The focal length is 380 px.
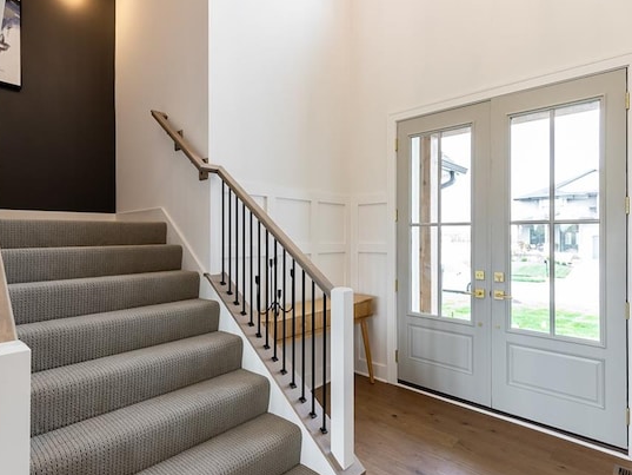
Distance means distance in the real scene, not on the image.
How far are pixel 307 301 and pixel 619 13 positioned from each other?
9.64ft

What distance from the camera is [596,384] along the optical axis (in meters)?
2.36

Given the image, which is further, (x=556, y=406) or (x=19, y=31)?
(x=19, y=31)

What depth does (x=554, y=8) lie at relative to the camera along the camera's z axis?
100.0 inches

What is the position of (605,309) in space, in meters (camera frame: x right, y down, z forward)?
(1.82, 0.45, 2.34)

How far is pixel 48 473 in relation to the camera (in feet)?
4.40

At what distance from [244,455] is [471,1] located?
340 centimetres

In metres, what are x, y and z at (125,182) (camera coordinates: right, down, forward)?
(-1.66, -0.48, 3.43)

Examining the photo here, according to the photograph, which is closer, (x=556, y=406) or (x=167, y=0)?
(x=556, y=406)

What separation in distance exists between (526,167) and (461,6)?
4.62 feet

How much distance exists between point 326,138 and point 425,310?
1.75 meters

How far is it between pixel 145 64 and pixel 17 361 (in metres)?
2.82

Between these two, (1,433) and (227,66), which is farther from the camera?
(227,66)

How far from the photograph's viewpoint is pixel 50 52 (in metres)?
3.18

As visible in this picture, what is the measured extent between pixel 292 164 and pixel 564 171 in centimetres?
199

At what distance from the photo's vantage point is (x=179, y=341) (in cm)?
220

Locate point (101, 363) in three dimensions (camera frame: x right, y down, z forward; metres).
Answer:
(-0.99, 0.59, 1.82)

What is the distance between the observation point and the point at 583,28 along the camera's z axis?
7.95 ft

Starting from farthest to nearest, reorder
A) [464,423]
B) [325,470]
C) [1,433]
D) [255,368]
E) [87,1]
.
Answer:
[87,1] > [464,423] > [255,368] > [325,470] > [1,433]

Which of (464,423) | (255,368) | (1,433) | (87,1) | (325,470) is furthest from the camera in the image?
(87,1)

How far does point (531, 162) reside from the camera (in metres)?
2.62

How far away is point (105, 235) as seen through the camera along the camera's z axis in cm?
268

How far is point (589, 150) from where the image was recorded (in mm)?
2405
